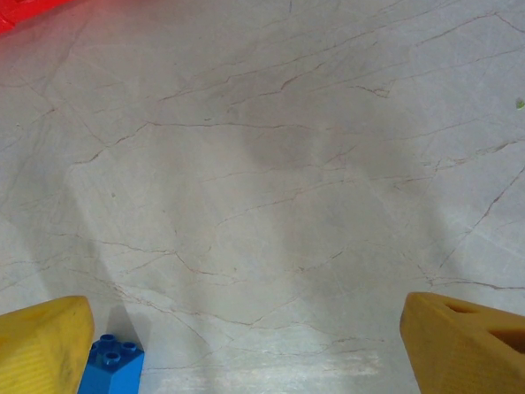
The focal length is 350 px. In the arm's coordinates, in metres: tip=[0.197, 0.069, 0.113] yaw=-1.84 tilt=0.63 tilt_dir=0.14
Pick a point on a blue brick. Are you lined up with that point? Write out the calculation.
Blue brick: at (114, 367)
Where the gripper would land if it went straight down: (299, 266)
Offset right in the picture ≈ -0.103 m
Offset up in the picture ≈ -0.056 m
Picture right, in the arm's axes = (cos(yaw), sin(yaw)) = (cos(-1.84), sin(-1.84)) = (-0.266, -0.964)
Picture up, in the arm's axes = (-sin(yaw), cos(yaw)) = (0.964, -0.266)
Move = offset right * picture right + offset up * picture up = -0.103 * (-0.266, -0.964) + (-0.056) * (0.964, -0.266) = (-0.027, 0.114) m
New position = tip + move = (0.197, 0.069) + (-0.027, 0.114) = (0.170, 0.183) m
Length of the move = sqrt((-0.027)^2 + 0.114^2) = 0.117 m
Lined up (within 0.02 m)? 0.117 >= 0.02, so no
